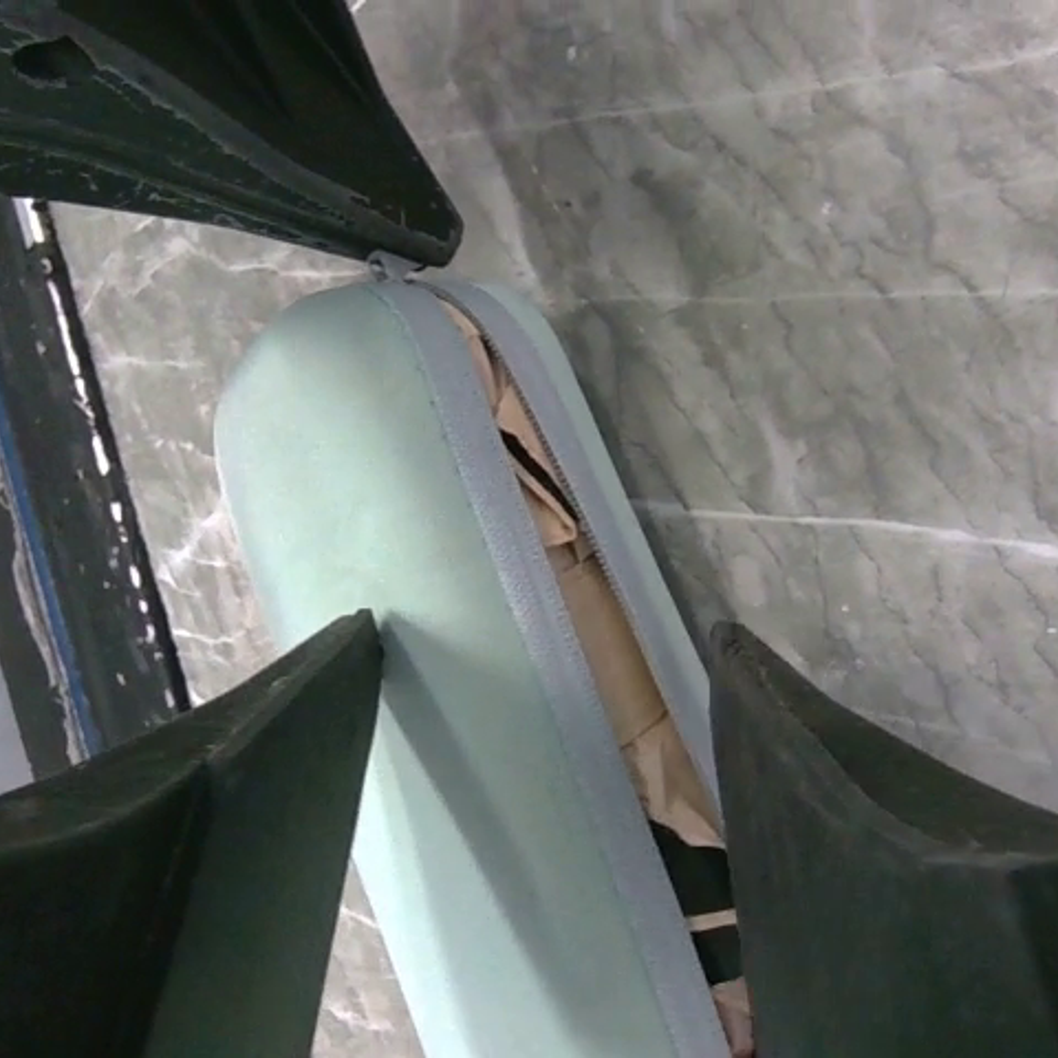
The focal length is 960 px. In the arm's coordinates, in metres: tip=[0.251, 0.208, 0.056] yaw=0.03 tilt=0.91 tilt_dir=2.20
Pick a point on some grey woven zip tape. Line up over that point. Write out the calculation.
Grey woven zip tape: pixel (508, 508)
Going straight down, the gripper lands at: (540, 644)
Error right in the picture ≈ -0.004 m
Error up in the picture ≈ 0.021 m
Picture right, in the arm's axes = (cos(yaw), sin(yaw)) = (cos(0.03), sin(0.03)) = (1.000, 0.030)
Picture up, in the arm's axes = (-sin(yaw), cos(yaw)) = (-0.030, 1.000)
Move = error right × picture right + error up × picture up = -0.004 × (1.000, 0.030) + 0.021 × (-0.030, 1.000) = (-0.005, 0.021) m
Target = tip + move = (0.251, 0.208) + (-0.005, 0.021) = (0.246, 0.229) m
Distance to move = √((-0.005)² + 0.021²) = 0.022 m
Already lined up (within 0.02 m)? 0.022 ≥ 0.02, so no
